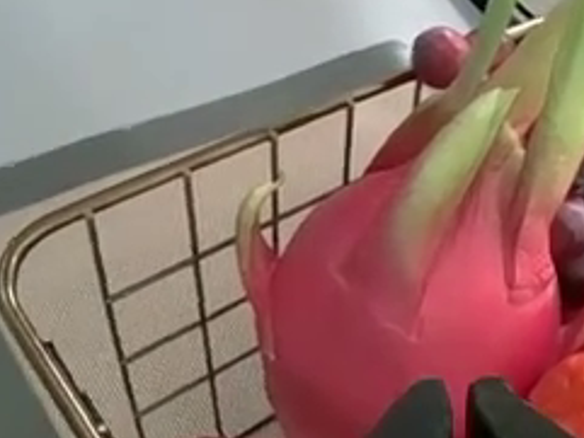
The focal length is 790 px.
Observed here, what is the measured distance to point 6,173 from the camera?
1.190 ft

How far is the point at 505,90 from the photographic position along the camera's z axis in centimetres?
18.3

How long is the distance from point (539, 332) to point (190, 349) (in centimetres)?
15.7

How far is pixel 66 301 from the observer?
12.82 inches

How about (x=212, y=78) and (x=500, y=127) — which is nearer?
(x=500, y=127)

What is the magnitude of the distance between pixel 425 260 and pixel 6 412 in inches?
7.09

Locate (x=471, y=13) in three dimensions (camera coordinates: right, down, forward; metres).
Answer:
(0.110, -0.125, 0.481)

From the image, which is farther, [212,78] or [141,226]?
[212,78]

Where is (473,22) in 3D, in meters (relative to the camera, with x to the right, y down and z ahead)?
(0.110, -0.117, 0.475)

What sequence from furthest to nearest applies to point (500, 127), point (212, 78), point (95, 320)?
point (212, 78) > point (95, 320) > point (500, 127)

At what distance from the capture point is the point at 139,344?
31.8 cm

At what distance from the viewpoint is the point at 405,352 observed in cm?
19.3

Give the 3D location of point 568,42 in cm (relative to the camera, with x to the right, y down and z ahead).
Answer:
(6.3, -4.0, 17.6)

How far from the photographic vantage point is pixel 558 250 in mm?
232

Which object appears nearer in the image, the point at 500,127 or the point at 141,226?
the point at 500,127

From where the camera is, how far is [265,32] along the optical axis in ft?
1.459

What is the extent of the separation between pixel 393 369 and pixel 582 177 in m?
0.103

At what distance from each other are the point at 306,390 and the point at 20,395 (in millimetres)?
135

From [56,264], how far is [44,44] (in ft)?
0.439

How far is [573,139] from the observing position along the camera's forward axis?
18.7 centimetres

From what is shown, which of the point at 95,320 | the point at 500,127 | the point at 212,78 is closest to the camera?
the point at 500,127

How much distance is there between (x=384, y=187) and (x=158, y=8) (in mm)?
272

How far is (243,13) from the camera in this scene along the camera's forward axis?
453 millimetres
